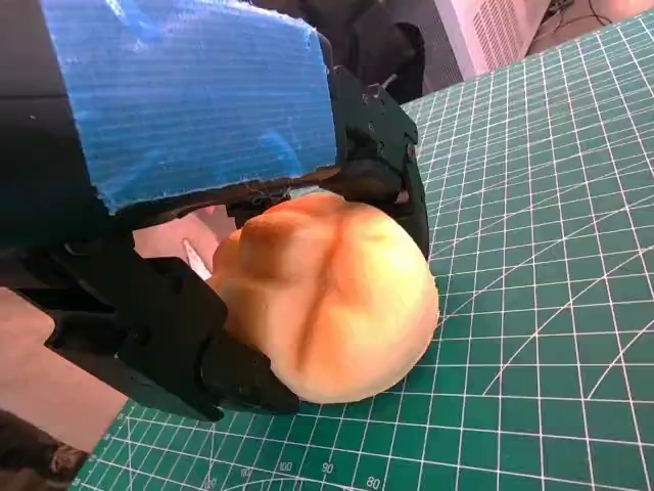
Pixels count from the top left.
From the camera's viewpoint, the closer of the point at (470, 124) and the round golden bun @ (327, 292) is the round golden bun @ (327, 292).
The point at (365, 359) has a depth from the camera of 10 cm.
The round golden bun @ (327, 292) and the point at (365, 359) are 2 cm apart.
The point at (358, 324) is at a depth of 10 cm.
